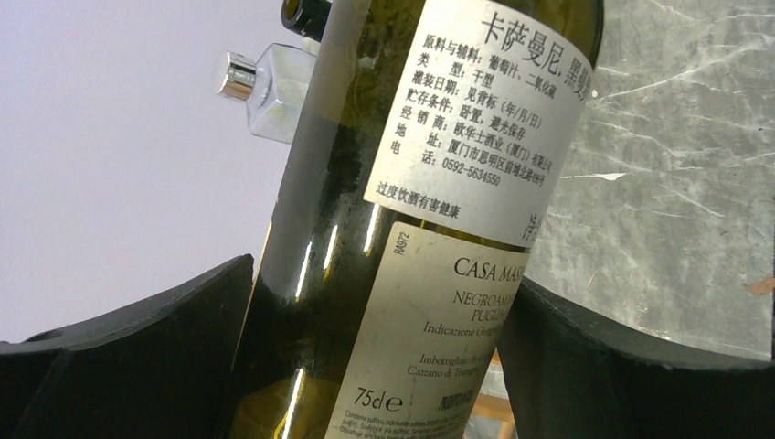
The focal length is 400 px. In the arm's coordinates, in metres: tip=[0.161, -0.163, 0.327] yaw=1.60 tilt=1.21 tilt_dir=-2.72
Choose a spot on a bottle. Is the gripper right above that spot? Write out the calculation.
Bottle: pixel (451, 84)
Where the gripper would land: (618, 280)
Gap right in the picture ~ 0.067 m (as if seen from straight overhead; perspective puts the point's pixel left of the landing spot)
Gap up in the picture ~ 0.035 m
Picture right, in the arm's axes = (cos(yaw), sin(yaw)) = (cos(1.60), sin(1.60)) = (-0.029, 1.000)
Picture up, in the arm's axes = (-sin(yaw), cos(yaw)) = (-1.000, -0.029)
Move = gap right * picture right + gap up * picture up = 0.067 * (-0.029, 1.000) + 0.035 * (-1.000, -0.029) = (-0.037, 0.066) m
Goal = tip + move = (0.161, -0.163) + (-0.037, 0.066) = (0.124, -0.097) m
Length of the move = sqrt((-0.037)**2 + 0.066**2) = 0.076 m
Lined up (within 0.02 m)? 0.076 >= 0.02, so no
